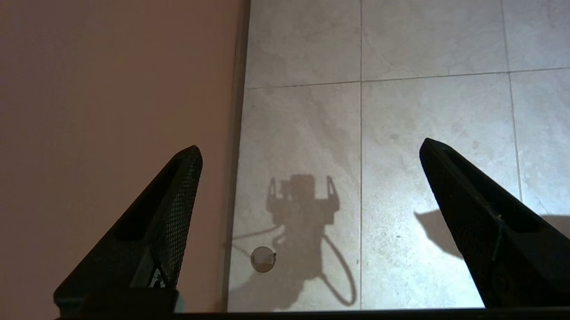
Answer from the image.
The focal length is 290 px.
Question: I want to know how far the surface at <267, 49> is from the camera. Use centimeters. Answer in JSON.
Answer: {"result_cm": 80.4}

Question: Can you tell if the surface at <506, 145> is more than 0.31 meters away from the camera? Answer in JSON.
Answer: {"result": true}

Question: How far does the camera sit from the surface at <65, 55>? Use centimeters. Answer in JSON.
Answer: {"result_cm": 33.2}

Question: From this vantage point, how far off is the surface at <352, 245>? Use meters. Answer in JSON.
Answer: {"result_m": 0.655}

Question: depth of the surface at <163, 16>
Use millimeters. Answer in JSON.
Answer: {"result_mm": 502}

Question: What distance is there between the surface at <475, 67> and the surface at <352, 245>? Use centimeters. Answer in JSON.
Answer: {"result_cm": 48.1}

